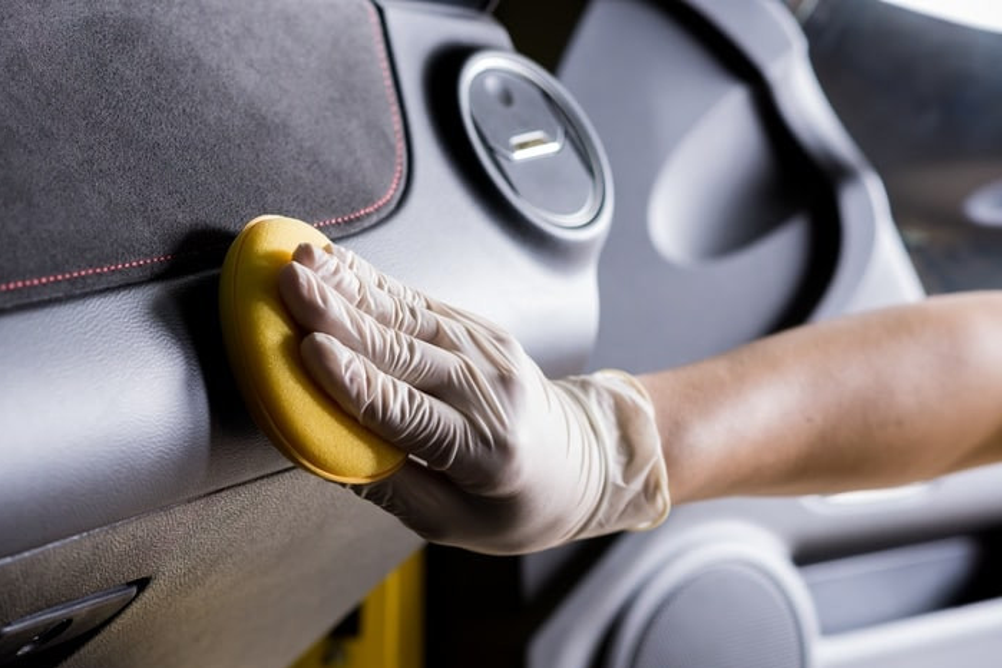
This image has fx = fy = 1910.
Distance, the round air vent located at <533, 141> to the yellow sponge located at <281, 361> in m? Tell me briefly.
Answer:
roughly 0.248 meters
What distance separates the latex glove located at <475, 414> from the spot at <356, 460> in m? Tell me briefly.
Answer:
0.059 meters or so.
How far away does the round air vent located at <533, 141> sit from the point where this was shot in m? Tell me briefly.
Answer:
Maybe 0.922 meters.
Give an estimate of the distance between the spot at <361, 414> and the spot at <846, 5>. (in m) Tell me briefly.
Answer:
Estimated: 0.639 meters.
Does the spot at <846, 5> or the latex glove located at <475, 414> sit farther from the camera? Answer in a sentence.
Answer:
The spot at <846, 5> sits farther back.
